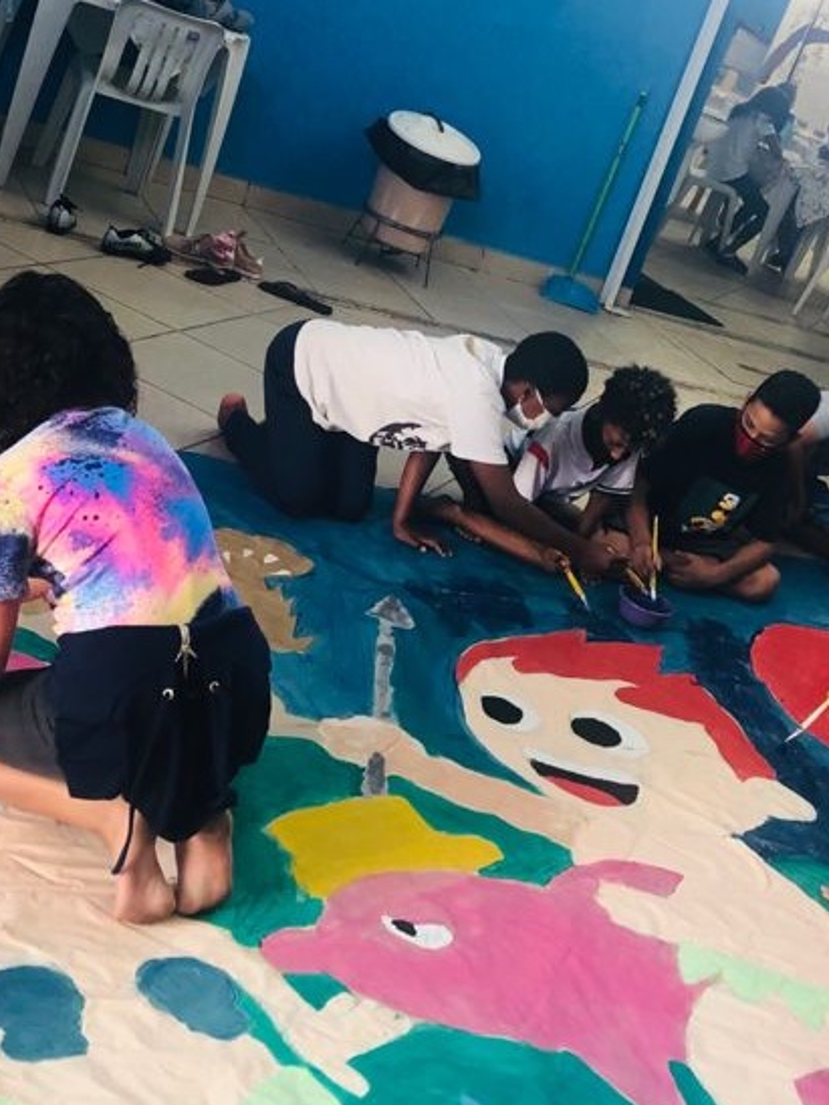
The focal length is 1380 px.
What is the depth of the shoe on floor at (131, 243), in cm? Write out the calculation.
Edges: (101, 236), (172, 254)
Actual size ≈ 26.2 cm
Size in the image = √((172 - 101)² + (254 - 236)²) = 73 px
Depth = focal length × actual size / size in the image = 1380 × 26.2 / 73 = 495.3 cm
